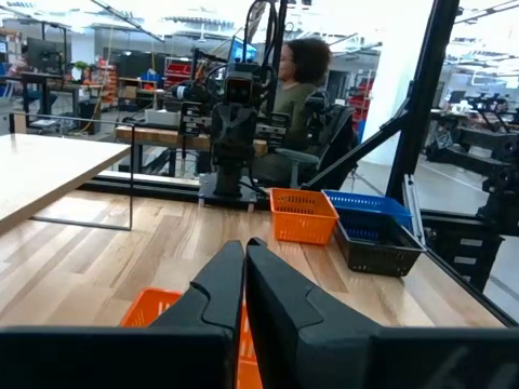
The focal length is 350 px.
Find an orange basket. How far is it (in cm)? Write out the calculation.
Position in the image: (311, 225)
Endpoints: (272, 214), (337, 219)
Size in the image = √((337 - 272)² + (219 - 214)²) = 65 px
Physical size ≈ 11.1 cm
Depth = focal length · physical size / size in the image = 350 · 11.1 / 65 = 59.8 cm
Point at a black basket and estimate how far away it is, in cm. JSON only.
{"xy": [381, 249], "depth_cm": 51.8}
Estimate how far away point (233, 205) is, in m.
0.761
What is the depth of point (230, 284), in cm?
7.4
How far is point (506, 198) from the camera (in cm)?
73.9
